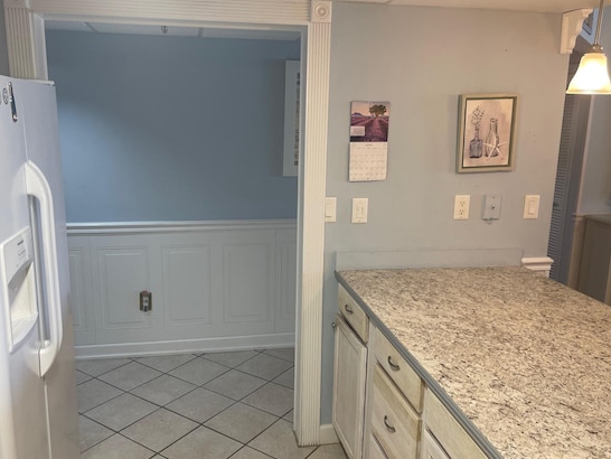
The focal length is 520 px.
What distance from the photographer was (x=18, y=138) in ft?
5.17

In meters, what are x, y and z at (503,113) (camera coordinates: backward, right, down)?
(-2.54, 0.96, -0.56)

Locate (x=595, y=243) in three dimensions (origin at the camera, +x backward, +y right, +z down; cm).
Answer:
(-389, 214, 10)

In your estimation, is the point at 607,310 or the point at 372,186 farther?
the point at 372,186

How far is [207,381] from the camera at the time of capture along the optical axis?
10.9 feet

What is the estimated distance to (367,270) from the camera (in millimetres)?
2541

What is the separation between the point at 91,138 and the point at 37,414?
2187mm

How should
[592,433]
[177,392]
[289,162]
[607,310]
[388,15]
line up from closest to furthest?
1. [592,433]
2. [607,310]
3. [388,15]
4. [177,392]
5. [289,162]

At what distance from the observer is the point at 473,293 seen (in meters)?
2.22

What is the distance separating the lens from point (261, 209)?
3782mm

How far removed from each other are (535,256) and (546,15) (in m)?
1.19

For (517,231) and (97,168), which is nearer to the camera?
(517,231)

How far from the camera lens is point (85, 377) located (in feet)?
10.9

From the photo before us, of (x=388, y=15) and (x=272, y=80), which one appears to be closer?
(x=388, y=15)

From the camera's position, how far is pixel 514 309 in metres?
2.02

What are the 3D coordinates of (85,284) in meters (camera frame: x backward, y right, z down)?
(-3.48, -1.51, 0.38)

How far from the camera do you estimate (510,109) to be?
255cm

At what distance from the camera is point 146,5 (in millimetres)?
2176

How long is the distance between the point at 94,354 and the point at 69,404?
56.6 inches

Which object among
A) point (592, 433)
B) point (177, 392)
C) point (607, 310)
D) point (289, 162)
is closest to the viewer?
point (592, 433)

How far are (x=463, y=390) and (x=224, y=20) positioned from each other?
5.88 ft

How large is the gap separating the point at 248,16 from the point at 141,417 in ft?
7.24

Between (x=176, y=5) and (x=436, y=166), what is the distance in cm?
141
